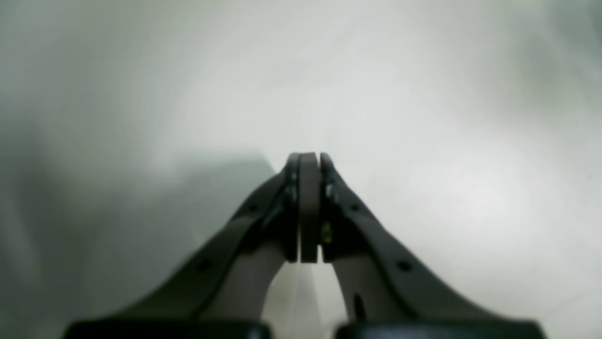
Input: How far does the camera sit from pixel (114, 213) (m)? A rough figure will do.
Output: That's 0.17 meters.
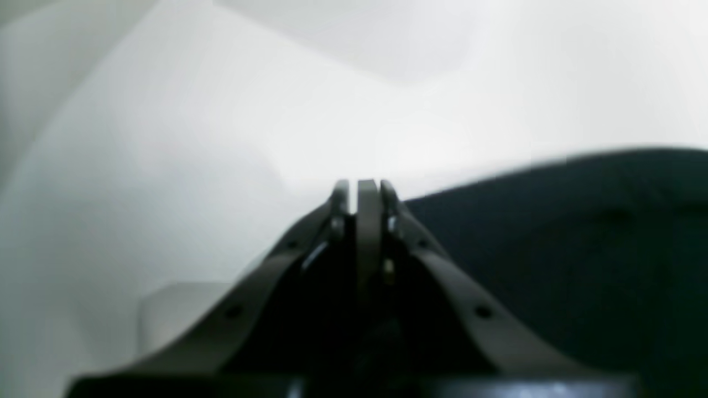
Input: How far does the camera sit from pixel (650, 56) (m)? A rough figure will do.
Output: That's 0.17 meters.
